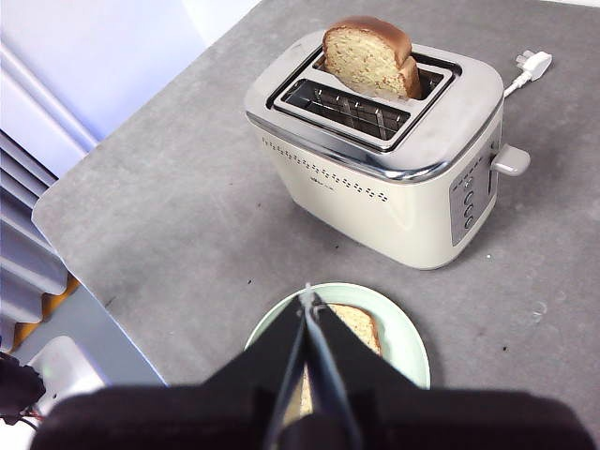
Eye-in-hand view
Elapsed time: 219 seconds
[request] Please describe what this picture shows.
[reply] A gripper is positioned above a pale plate holding bread, beside a cream-coloured toaster with a slice of bread in one slot, on a grey tabletop.
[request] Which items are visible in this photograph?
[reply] Toaster, bread slices, plate, plug, grey table, gripper
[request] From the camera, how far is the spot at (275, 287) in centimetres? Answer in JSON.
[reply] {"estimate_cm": 53.5}
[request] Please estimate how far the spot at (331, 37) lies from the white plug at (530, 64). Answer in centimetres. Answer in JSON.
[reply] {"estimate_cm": 31.5}
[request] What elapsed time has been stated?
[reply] The stated elapsed time is 219 seconds.
